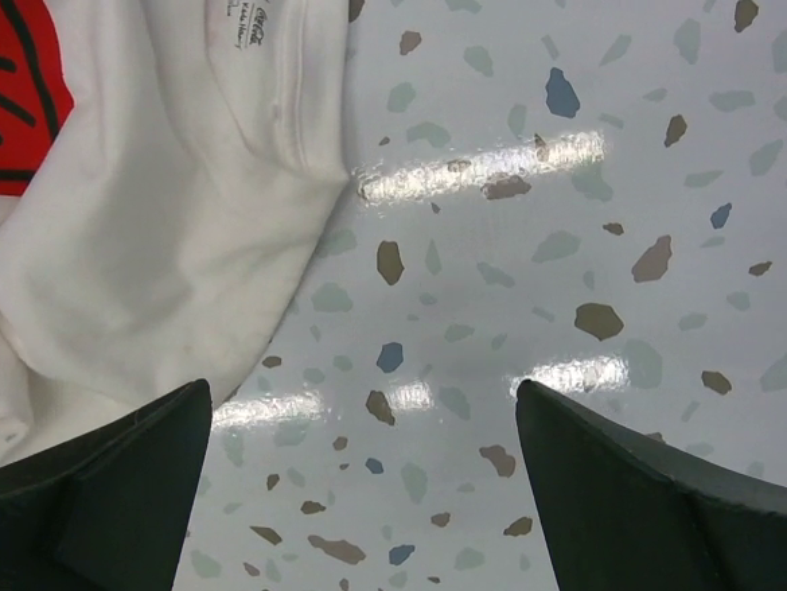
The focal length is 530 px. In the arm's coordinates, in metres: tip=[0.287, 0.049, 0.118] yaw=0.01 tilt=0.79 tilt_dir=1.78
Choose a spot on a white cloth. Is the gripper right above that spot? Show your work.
White cloth: pixel (143, 268)
Going straight down, the gripper lands at: (407, 345)
Gap right in the image ≈ -0.121 m
Gap up in the image ≈ 0.036 m
Image right, in the arm's axes = (cos(yaw), sin(yaw)) = (cos(0.01), sin(0.01)) = (1.000, 0.010)
Image up, in the arm's axes = (-sin(yaw), cos(yaw)) = (-0.010, 1.000)
Move = gap right × image right + gap up × image up = -0.121 × (1.000, 0.010) + 0.036 × (-0.010, 1.000) = (-0.121, 0.035) m
Goal = tip + move = (0.287, 0.049) + (-0.121, 0.035) = (0.166, 0.084) m
Distance to move = √((-0.121)² + 0.035²) = 0.126 m
Lined up (within 0.02 m)? 0.126 ≥ 0.02, so no
